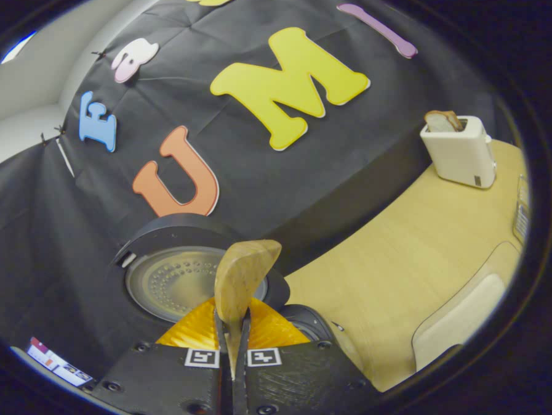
<question>Between pixel (66, 237) and pixel (129, 199), which is further from where the shot was taken?</question>
<answer>pixel (129, 199)</answer>
<question>Between pixel (383, 292) and pixel (227, 295), which is further from where the shot was taken?</question>
<answer>pixel (383, 292)</answer>
<question>Give the depth of pixel (98, 327) relative to the camera. (Unit: centimetres) Leave out the unit.</question>
<answer>36.5</answer>
<question>Is distance camera to pixel (236, 148) smaller than 90 cm?</question>
<answer>yep</answer>
<question>distance camera pixel (308, 293)
(Unit: centimetres) Leave out the unit.</question>
<answer>51.4</answer>
<question>Kindly provide the distance between pixel (66, 237) and pixel (129, 199). (Unit: centimetres) Leave out the unit.</question>
<answer>30.7</answer>
